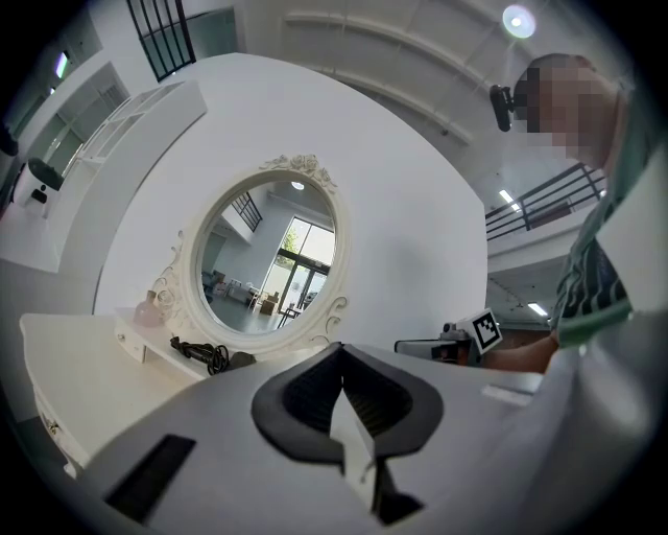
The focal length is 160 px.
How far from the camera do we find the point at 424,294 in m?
0.570

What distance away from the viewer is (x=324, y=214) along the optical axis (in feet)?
1.823

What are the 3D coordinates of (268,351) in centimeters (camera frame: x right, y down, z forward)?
(-19.7, 24.9, 40.9)

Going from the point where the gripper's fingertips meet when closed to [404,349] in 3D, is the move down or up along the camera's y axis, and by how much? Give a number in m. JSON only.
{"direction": "down", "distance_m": 0.088}

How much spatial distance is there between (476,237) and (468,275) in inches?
9.96

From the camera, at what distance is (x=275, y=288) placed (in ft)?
1.623

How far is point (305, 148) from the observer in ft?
2.023

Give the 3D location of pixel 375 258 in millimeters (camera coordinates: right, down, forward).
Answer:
(144, -30, 566)

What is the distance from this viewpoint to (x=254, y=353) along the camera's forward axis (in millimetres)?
395

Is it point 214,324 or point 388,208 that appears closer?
point 214,324

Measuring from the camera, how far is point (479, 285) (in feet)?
2.084

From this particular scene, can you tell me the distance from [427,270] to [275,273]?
585mm

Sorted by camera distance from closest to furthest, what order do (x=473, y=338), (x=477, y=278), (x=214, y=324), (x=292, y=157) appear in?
(x=473, y=338), (x=214, y=324), (x=292, y=157), (x=477, y=278)

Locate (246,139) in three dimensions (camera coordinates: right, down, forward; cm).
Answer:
(-42.8, -61.2, 57.5)

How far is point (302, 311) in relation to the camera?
0.473 m

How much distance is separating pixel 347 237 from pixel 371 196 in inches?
9.89

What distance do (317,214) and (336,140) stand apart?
1.499 ft

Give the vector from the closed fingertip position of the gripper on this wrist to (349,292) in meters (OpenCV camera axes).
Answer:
(0.037, 0.033, 0.417)

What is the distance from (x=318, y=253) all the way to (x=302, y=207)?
0.193 metres

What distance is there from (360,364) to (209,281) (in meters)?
0.586

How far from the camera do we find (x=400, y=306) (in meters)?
0.544

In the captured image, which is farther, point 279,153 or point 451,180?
point 451,180

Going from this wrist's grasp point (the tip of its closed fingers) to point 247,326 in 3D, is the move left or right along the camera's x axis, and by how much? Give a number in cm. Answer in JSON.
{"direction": "left", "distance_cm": 28.5}

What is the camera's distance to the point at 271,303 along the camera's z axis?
0.480 meters

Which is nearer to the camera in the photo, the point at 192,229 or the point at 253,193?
the point at 192,229

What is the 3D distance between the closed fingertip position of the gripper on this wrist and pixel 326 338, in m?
0.372

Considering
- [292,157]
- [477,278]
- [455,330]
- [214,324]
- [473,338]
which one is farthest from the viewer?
[477,278]
